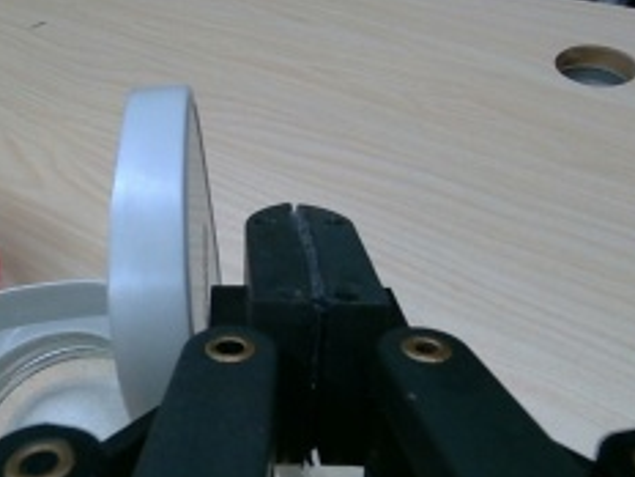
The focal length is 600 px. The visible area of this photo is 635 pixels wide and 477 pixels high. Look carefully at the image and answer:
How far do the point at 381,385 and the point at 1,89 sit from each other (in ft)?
1.55

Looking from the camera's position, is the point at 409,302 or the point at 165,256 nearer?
the point at 165,256

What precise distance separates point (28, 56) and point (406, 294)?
1.254 feet

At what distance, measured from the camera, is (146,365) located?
3.12 inches

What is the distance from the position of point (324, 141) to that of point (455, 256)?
0.12 metres

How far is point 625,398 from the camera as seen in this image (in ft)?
0.85

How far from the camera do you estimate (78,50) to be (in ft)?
1.55

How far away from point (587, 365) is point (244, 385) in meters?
0.24

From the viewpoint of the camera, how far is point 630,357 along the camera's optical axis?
0.895 feet

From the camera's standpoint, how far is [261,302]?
3.14 inches

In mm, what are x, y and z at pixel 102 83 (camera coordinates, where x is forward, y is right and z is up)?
(438, -166, 119)

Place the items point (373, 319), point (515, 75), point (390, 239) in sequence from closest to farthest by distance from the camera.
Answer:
point (373, 319) < point (390, 239) < point (515, 75)

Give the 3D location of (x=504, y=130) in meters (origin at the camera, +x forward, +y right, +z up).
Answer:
(0.375, 0.112, 0.066)

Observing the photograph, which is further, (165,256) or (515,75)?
(515,75)

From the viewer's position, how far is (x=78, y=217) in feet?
1.13

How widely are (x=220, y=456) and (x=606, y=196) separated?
1.070 ft

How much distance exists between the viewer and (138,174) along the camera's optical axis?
0.275 feet

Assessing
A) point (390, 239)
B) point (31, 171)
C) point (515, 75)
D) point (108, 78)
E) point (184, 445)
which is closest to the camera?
point (184, 445)

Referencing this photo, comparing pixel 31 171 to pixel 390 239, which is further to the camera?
pixel 31 171

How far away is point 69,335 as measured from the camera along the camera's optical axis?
18.1 centimetres

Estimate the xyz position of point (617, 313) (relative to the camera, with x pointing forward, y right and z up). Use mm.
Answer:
(287, 133, -34)

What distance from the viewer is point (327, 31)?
1.525 feet

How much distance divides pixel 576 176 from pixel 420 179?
0.08 metres
